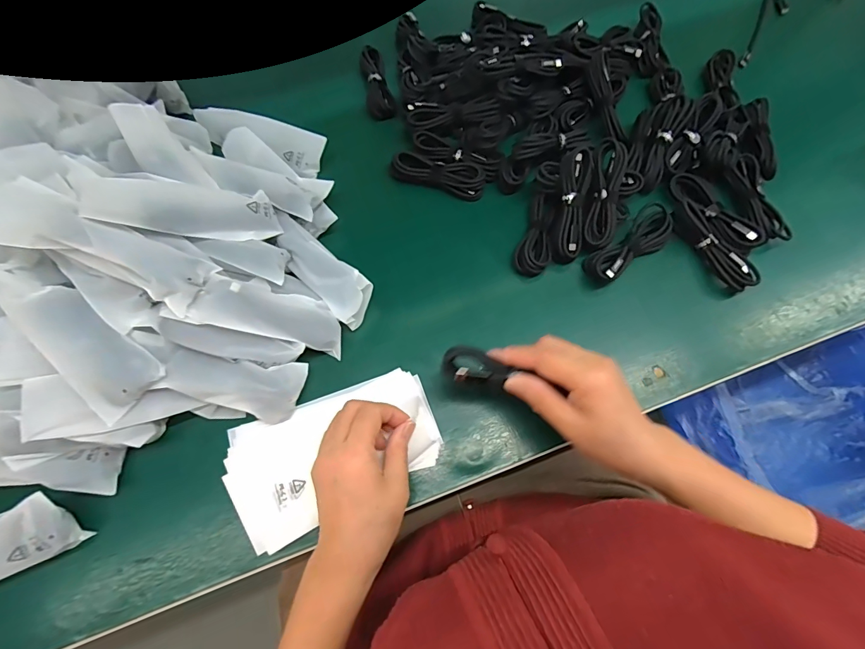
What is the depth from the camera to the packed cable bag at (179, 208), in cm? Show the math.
Edge pixels: (77, 195), (278, 223)
Physical size across the line of sight ≈ 17.8 cm
Size in pixels = √((278 - 77)² + (223 - 195)²) = 203 px
Focal length ≈ 400 px
Distance from the camera = focal length · physical size / size in pixels = 400 · 17.8 / 203 = 35.1 cm
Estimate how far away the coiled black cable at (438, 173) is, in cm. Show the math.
Edge pixels: (392, 159), (484, 186)
Physical size across the line of sight ≈ 11.1 cm
Size in pixels = √((484 - 392)² + (186 - 159)²) = 96 px
Distance from the camera = focal length · physical size / size in pixels = 400 · 11.1 / 96 = 46.2 cm
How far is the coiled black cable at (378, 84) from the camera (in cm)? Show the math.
Edge pixels: (363, 47), (386, 120)
Physical size across the line of sight ≈ 9.7 cm
Size in pixels = √((386 - 363)² + (120 - 47)²) = 77 px
Distance from the camera = focal length · physical size / size in pixels = 400 · 9.7 / 77 = 50.4 cm
